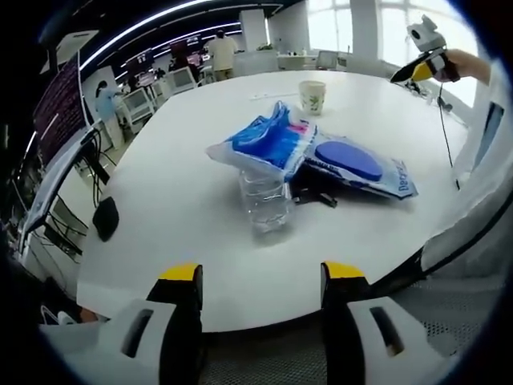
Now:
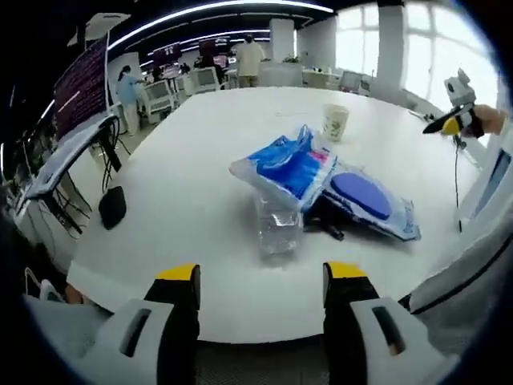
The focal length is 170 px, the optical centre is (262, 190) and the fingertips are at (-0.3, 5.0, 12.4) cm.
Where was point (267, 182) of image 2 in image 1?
[244, 157]
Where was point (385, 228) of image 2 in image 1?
[378, 188]
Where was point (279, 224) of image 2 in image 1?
[266, 198]
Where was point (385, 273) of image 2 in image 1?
[386, 235]
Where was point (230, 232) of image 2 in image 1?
[222, 219]
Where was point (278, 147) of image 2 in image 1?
[256, 127]
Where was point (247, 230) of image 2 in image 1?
[237, 214]
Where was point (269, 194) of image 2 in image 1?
[250, 170]
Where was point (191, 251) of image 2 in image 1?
[189, 247]
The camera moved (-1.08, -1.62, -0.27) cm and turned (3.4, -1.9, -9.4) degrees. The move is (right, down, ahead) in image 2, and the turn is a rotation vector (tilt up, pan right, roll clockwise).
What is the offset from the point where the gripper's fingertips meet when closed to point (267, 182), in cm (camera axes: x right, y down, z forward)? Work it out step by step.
Same point in image 1: (244, 157)
Lens distortion: too large to triangulate
Depth ≈ 16.0 cm
Right of the camera = (x - centre x) · depth / focal length = (267 - 262) · 16.0 / 170 = 0.5 cm
Down from the camera = (y - centre y) · depth / focal length = (182 - 190) · 16.0 / 170 = -0.8 cm
From the fingertips = (right, down, depth) - fingertips = (0.5, -0.8, 16.0) - (-0.3, 5.0, 12.4) = (0.8, -5.8, 3.6) cm
Is that point where the fingertips would close? no
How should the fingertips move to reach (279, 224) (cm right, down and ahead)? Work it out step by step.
Same point in image 1: (266, 198)
Lens distortion: small
With the camera's turn undone = (266, 198) rotated by (-3.4, 1.9, 9.4) degrees = (269, 209)
Parallax in y = 209 - 224 = -15 px
Pixels from centre = 209 - 190 = 19 px
Depth = (focal length · move down - pixels from centre · move ahead) / parallax = (170 · (-1.62) - 19 · (-0.27)) / (-15) = (-275.4 - (-5.13)) / (-15) = -270.27 / (-15) = 18.0 cm
Right of the camera = (x - centre x) · depth / focal length = (279 - 262) · 18.0 / 170 = 1.8 cm
Down from the camera = (y - centre y) · depth / focal length = (224 - 190) · 18.0 / 170 = 3.6 cm
From the fingertips = (right, down, depth) - fingertips = (1.8, 3.6, 18.0) - (-0.3, 5.0, 12.4) = (2.1, -1.4, 5.6) cm
Is that point where the fingertips would close? no
